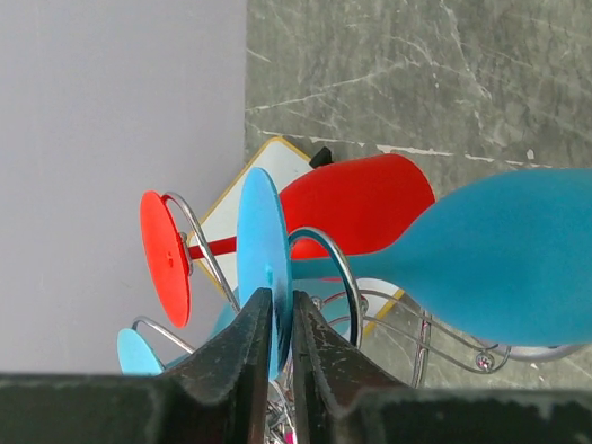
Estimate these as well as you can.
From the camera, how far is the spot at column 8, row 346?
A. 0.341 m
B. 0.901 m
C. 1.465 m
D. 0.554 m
D.
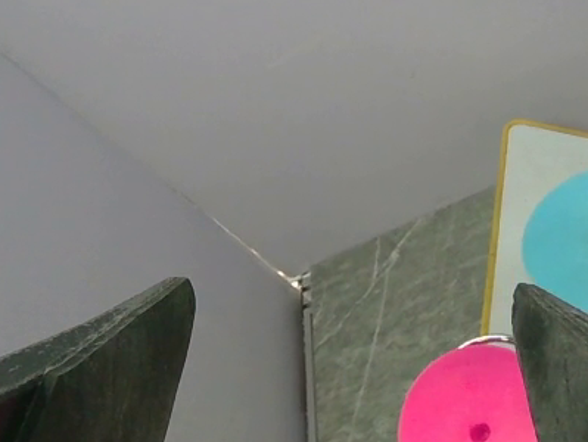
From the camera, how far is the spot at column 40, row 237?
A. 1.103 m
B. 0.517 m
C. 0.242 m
B.
